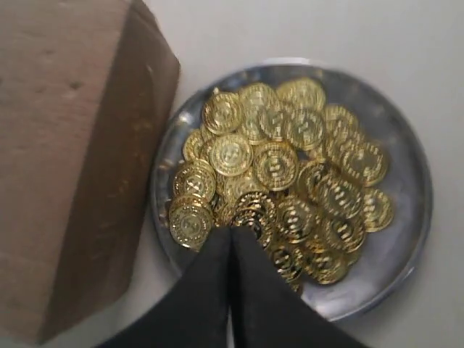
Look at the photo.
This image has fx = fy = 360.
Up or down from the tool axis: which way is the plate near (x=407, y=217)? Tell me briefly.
Move the gripper down.
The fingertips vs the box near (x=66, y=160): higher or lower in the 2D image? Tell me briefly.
In the 2D image, the fingertips appear lower than the box near (x=66, y=160).
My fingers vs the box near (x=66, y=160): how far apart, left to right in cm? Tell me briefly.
8.7 centimeters to the left, more or less.
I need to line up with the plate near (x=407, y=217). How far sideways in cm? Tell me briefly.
Close to 12.2 centimeters to the right.
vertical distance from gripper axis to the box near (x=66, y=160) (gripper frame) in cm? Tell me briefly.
Around 0.5 centimeters up, I think.
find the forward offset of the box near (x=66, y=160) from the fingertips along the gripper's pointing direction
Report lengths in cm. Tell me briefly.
Close to 7.3 centimeters.
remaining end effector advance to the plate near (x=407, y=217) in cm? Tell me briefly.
Approx. 12.1 centimeters.
